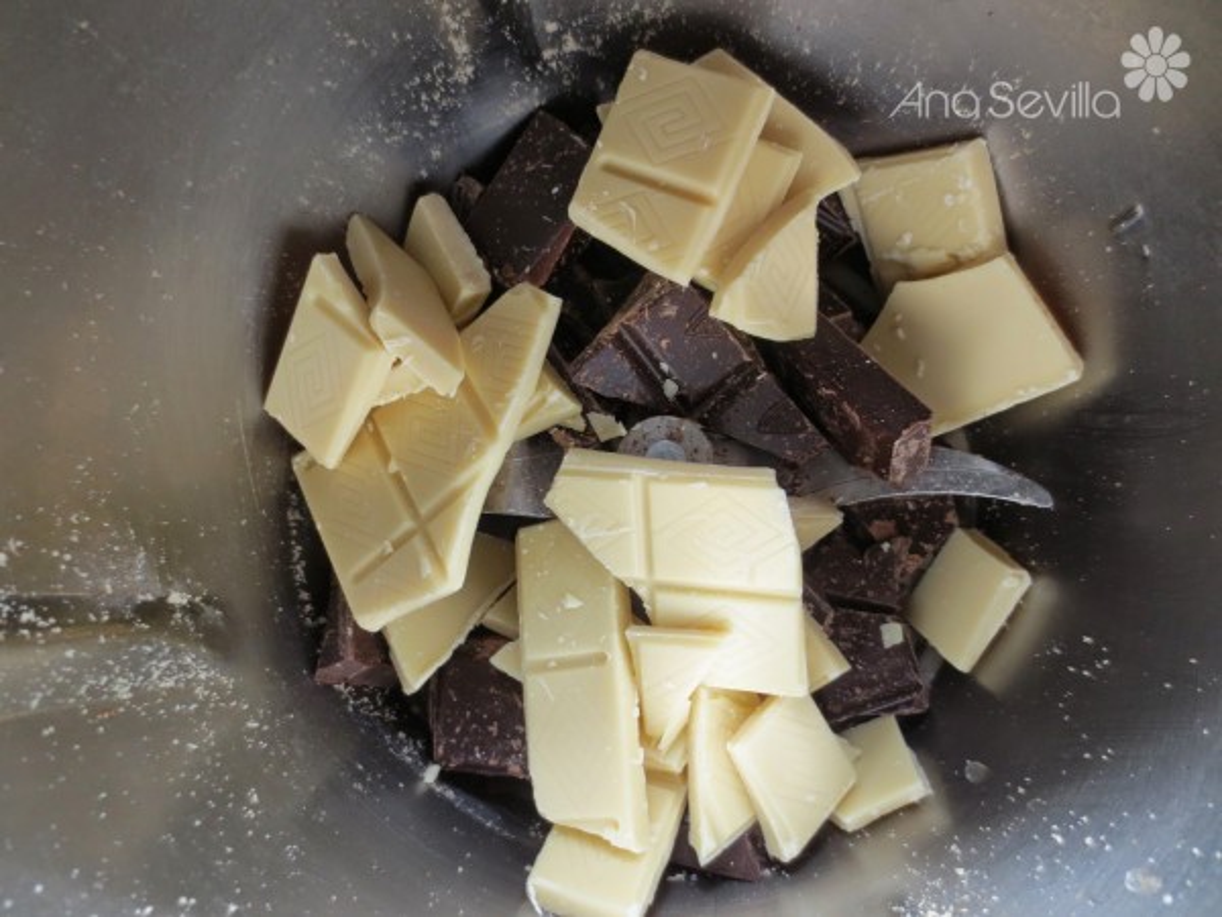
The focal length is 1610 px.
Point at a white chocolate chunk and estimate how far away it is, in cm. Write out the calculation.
Pixel: (428, 469)
Edge pixels: (347, 596), (542, 294)
Apparent size = √((542 − 347)² + (596 − 294)²) = 359 px
Physical size ≈ 5.2 cm
Distance = focal length × physical size / apparent size = 1610 × 5.2 / 359 = 23.3 cm
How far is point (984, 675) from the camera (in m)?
0.258
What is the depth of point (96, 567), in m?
0.217
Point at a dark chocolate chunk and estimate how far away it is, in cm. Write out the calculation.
Pixel: (693, 371)
Edge pixels: (607, 325), (825, 445)
Apparent size = √((825 − 607)² + (445 − 325)²) = 249 px
Physical size ≈ 3.8 cm
Distance = focal length × physical size / apparent size = 1610 × 3.8 / 249 = 24.6 cm
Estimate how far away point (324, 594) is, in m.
0.249
